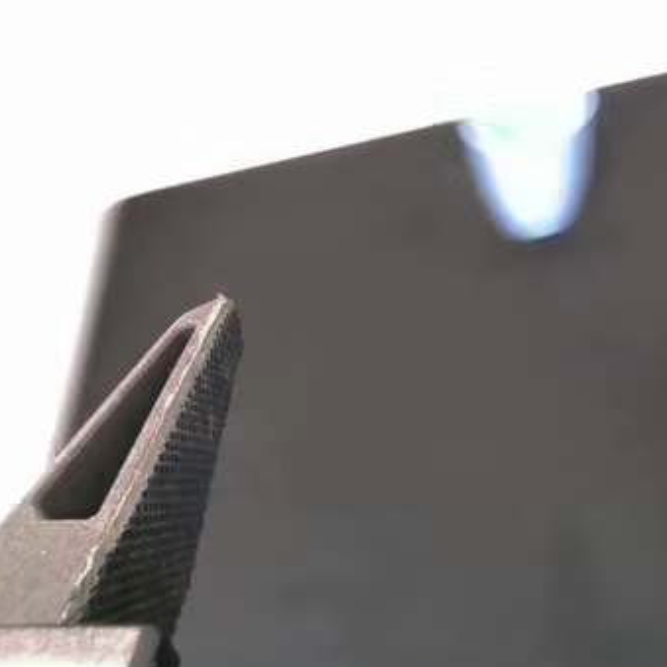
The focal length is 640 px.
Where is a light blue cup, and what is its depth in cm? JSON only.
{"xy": [526, 144], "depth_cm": 40.7}
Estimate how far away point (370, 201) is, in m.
0.567
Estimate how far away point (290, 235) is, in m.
0.570
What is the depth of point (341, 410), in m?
0.453
